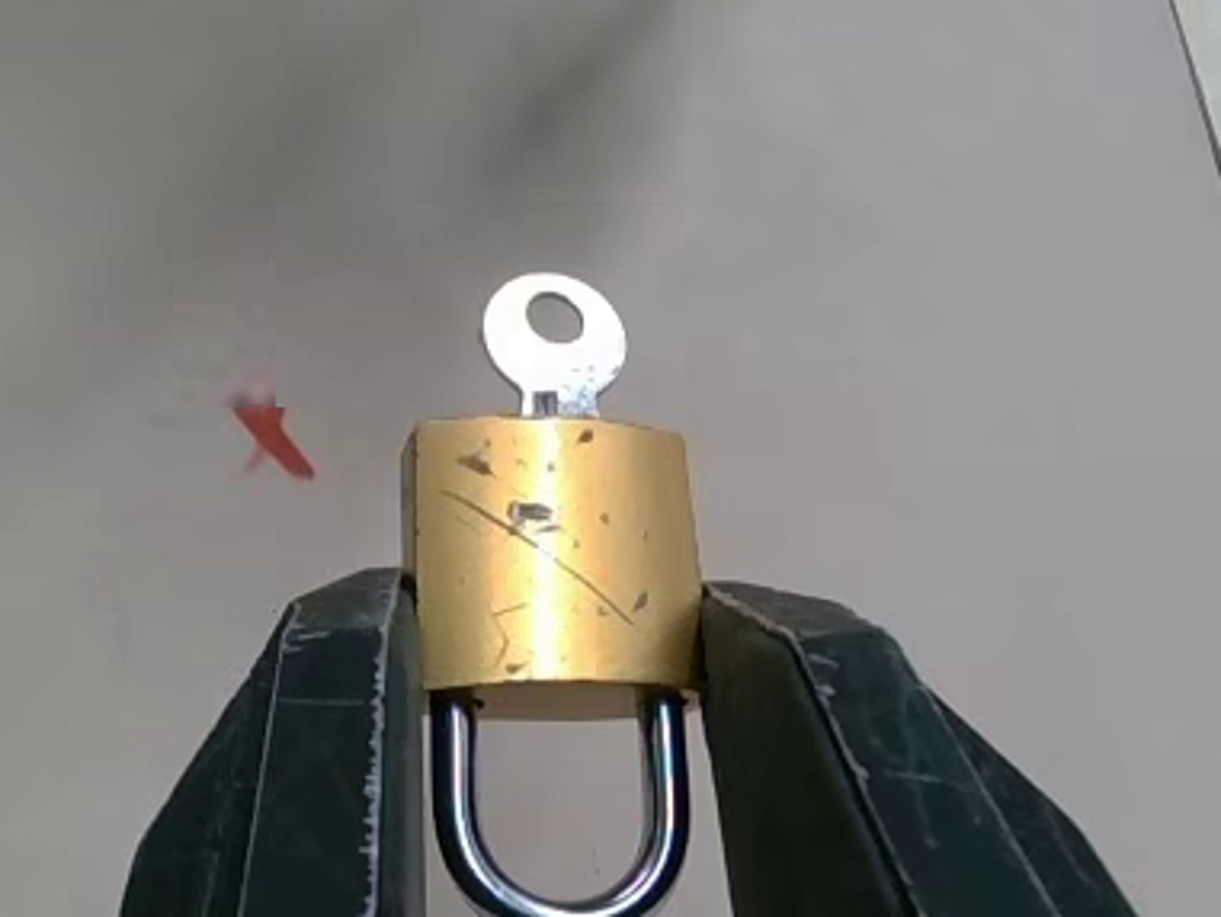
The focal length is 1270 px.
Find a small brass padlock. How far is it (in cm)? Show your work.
Pixel: (549, 521)
Edge pixels: (421, 625), (698, 594)
Apparent size = sqrt((698 - 421)**2 + (625 - 594)**2) = 279 px
True size ~ 2.3 cm
Distance = focal length * true size / apparent size = 1270 * 2.3 / 279 = 10.5 cm
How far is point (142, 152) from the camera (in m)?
0.199
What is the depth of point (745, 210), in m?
0.238
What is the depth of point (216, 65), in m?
0.210
